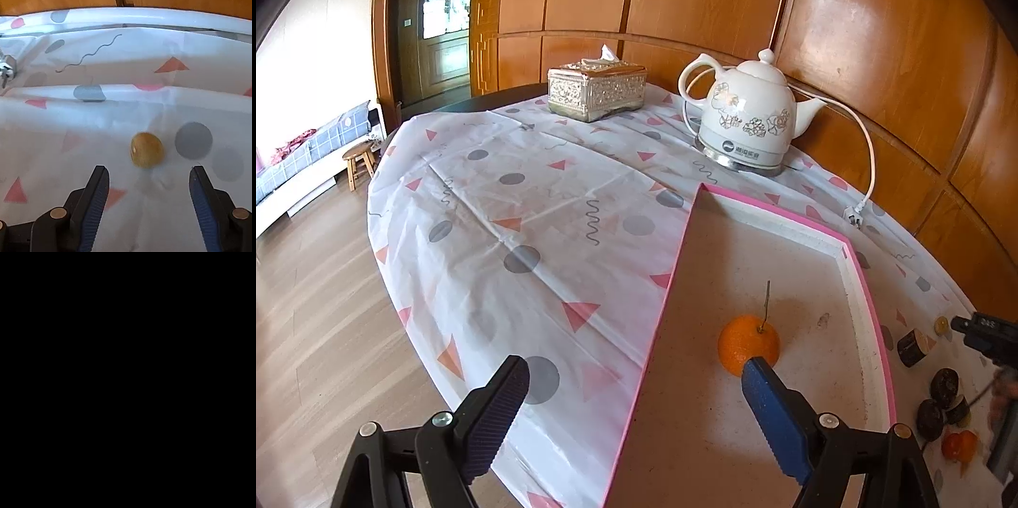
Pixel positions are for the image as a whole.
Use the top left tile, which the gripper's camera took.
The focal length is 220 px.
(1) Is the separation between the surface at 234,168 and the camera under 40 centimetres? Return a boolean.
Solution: True
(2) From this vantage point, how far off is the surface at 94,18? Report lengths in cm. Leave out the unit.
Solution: 26.0
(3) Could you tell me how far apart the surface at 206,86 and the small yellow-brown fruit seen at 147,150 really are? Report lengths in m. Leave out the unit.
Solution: 0.089
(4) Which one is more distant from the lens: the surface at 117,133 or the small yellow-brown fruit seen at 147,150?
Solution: surface at 117,133
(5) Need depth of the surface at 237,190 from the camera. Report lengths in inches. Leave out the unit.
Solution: 5.7
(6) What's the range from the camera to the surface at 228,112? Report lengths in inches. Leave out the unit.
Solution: 6.4
